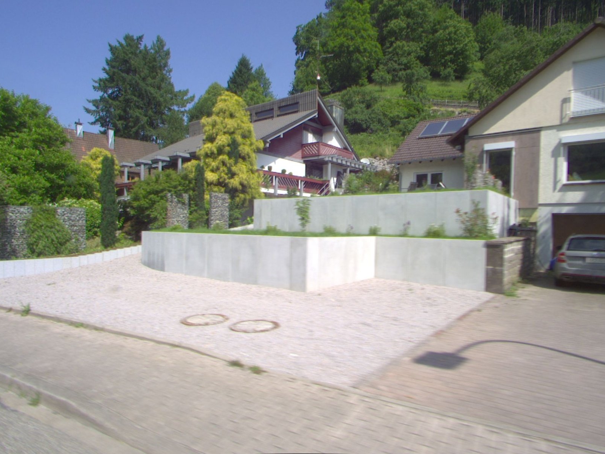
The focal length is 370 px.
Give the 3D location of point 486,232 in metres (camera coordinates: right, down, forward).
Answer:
(4.97, 0.15, 10.08)

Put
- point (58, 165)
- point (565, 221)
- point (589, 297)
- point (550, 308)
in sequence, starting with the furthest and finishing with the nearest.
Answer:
point (58, 165), point (565, 221), point (589, 297), point (550, 308)

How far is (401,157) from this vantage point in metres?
22.2

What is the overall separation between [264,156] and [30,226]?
14.3 m

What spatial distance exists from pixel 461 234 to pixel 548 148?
257 inches

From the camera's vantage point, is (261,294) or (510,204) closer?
(261,294)

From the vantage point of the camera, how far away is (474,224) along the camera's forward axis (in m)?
9.49

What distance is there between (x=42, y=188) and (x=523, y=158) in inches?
881

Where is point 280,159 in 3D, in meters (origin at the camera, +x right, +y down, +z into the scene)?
(-1.51, -4.46, 25.48)

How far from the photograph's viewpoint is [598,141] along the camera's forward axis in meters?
13.4

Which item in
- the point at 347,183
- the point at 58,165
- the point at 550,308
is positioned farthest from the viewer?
the point at 347,183

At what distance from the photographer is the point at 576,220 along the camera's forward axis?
1407 cm

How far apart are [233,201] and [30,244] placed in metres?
8.78

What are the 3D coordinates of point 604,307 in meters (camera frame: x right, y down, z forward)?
(6.23, 1.59, 7.67)

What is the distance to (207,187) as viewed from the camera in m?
19.2

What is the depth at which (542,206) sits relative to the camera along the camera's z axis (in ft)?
47.4

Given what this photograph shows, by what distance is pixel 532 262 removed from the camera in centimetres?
1342

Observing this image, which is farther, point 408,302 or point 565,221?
point 565,221

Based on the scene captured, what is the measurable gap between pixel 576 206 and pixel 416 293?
934 cm

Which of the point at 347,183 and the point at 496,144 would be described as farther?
the point at 347,183

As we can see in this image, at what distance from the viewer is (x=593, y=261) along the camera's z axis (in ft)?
30.6

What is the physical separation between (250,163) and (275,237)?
11.7 metres

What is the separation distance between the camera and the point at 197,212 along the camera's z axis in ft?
54.2
